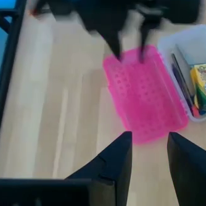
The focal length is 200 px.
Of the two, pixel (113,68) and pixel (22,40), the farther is pixel (22,40).
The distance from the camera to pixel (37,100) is 52.3 cm.
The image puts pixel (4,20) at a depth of 60.8 cm.
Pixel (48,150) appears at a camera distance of 47.8 cm.
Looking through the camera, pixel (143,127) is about 43.9 cm away.
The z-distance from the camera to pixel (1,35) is 175.5 cm.
